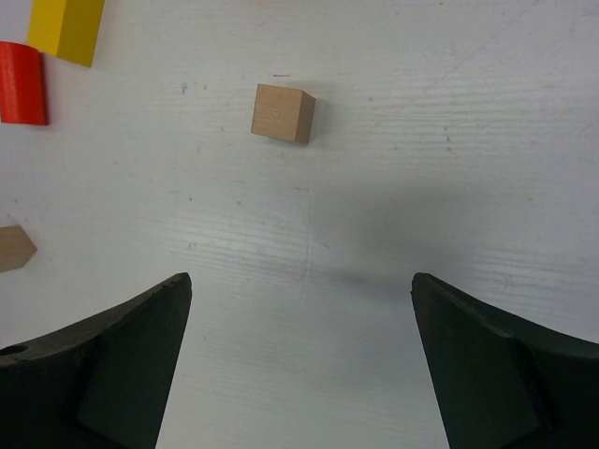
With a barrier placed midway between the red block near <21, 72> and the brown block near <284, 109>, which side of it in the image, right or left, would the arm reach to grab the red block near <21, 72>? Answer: left
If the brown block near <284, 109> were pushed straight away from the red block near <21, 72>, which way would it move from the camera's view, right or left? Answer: right
